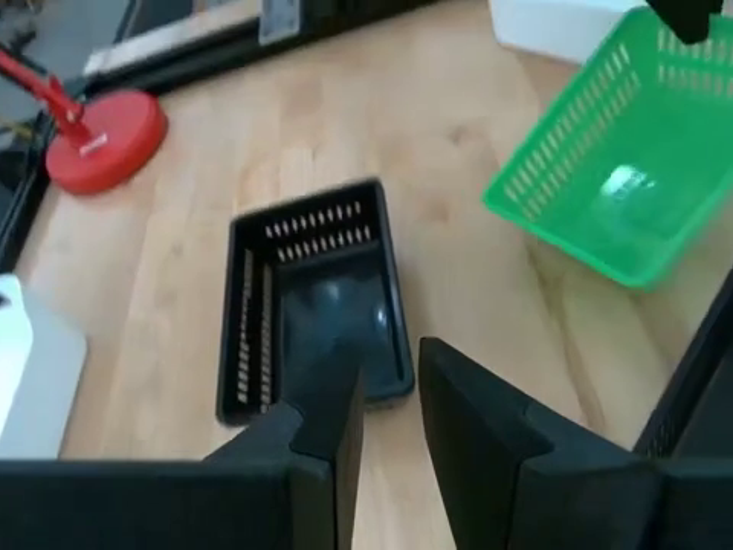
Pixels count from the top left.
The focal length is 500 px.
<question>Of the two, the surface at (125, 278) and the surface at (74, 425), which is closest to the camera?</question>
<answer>surface at (74, 425)</answer>
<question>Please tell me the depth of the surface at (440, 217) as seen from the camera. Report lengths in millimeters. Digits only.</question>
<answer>384</answer>
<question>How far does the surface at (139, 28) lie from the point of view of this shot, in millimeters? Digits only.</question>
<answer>2712</answer>
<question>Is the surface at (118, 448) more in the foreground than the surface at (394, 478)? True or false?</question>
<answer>false</answer>
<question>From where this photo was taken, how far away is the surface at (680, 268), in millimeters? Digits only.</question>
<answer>311</answer>
